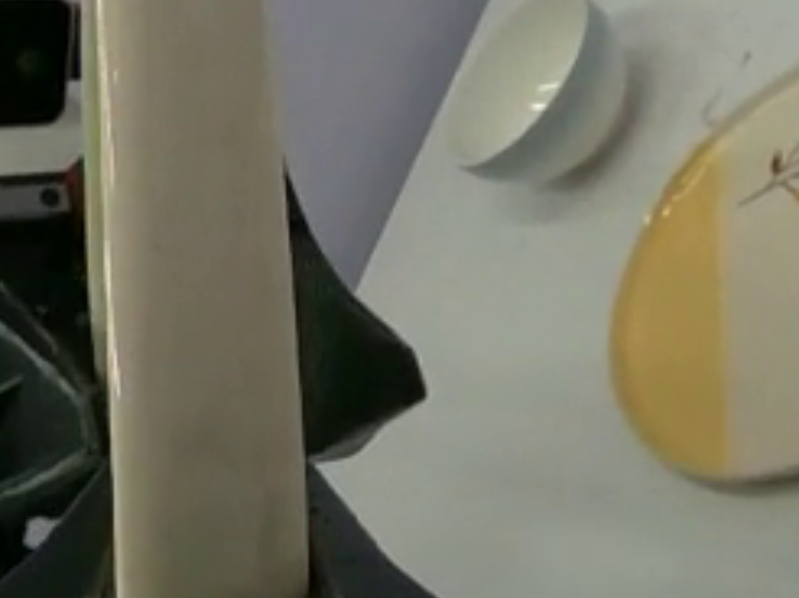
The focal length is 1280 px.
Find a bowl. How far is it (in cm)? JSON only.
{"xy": [540, 89], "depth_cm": 69.6}
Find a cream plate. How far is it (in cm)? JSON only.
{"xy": [771, 333], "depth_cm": 53.3}
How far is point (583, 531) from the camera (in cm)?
58.8
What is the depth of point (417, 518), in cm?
71.2
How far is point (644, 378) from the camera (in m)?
0.589
